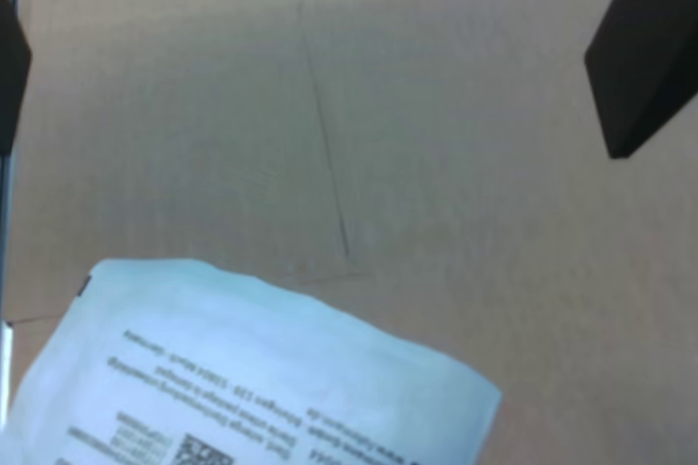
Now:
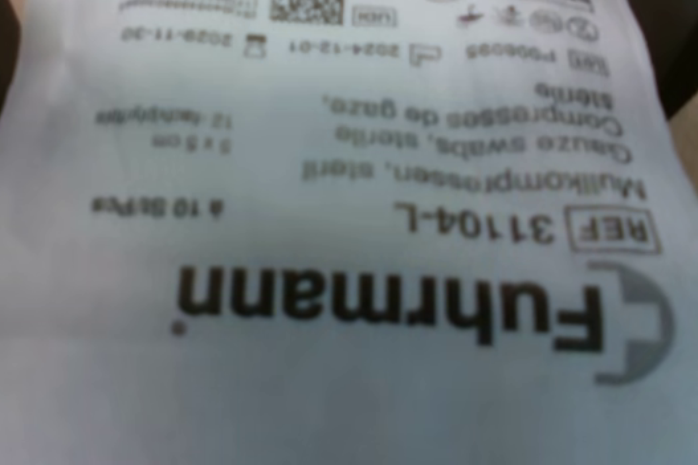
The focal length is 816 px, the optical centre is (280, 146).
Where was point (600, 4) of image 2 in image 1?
out of view
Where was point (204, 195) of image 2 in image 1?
out of view
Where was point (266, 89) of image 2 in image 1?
out of view
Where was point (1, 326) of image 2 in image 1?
out of view
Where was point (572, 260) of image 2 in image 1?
out of view
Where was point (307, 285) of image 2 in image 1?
out of view
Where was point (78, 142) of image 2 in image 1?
out of view
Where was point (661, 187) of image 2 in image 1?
out of view
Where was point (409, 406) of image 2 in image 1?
out of view
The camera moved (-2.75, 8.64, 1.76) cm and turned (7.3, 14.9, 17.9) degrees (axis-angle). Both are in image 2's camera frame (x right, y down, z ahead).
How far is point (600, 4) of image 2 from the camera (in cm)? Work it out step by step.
In image 1: out of view, so can't triangulate
Depth by eye ≈ 9.3 cm
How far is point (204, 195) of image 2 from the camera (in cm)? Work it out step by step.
In image 1: out of view, so can't triangulate
Depth by eye ≈ 7.5 cm
